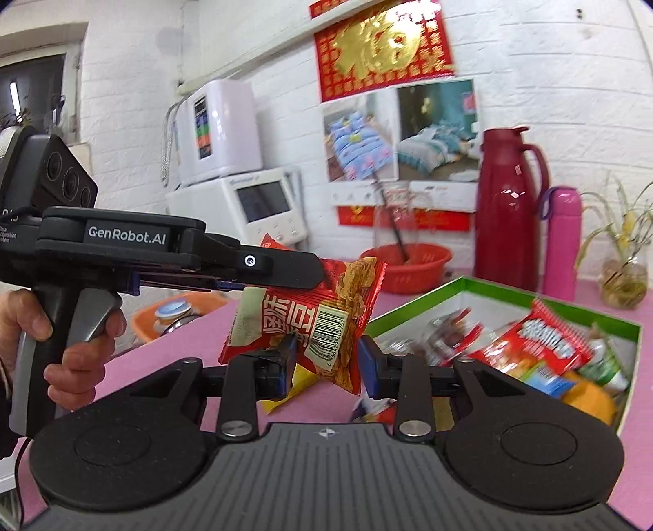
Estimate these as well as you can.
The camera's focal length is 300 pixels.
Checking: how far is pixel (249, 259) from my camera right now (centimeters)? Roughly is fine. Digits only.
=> 13
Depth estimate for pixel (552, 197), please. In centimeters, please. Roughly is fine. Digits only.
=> 37
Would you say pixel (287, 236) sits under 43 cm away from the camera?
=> no
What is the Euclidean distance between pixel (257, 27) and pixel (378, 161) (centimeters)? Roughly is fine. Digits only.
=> 67
